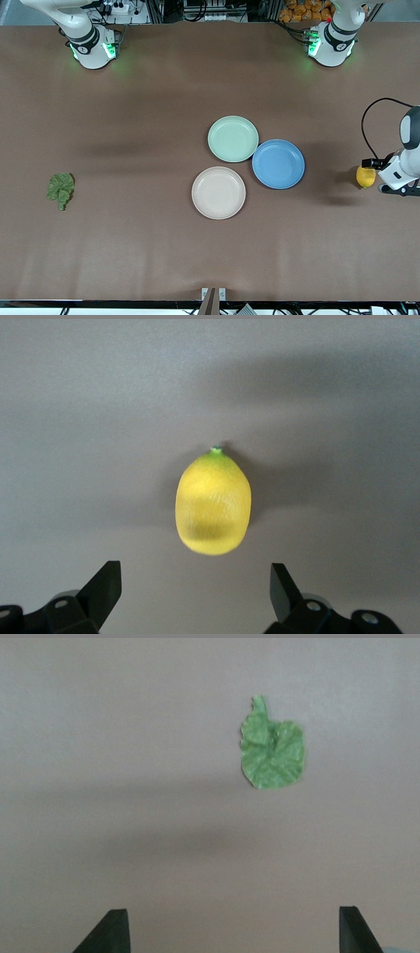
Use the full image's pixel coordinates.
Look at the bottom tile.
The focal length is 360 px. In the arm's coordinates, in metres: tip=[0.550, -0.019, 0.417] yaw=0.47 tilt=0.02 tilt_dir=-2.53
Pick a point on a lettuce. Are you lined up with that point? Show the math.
Lettuce: pixel (273, 748)
Where the gripper would land: (255, 788)
Offset right in the picture ≈ 0.029 m
Offset up in the picture ≈ 0.065 m
Picture right, in the arm's axes = (cos(yaw), sin(yaw)) = (cos(0.47), sin(0.47)) = (0.892, 0.453)
Picture up, in the arm's axes = (-sin(yaw), cos(yaw)) = (-0.453, 0.892)
Move = offset right × picture right + offset up × picture up = 0.029 × (0.892, 0.453) + 0.065 × (-0.453, 0.892) = (-0.004, 0.071) m
Target = tip + move = (0.550, -0.019) + (-0.004, 0.071) = (0.546, 0.052) m
Length of the move = √((-0.004)² + 0.071²) = 0.071 m
Lined up (within 0.02 m)? 0.071 ≥ 0.02, so no
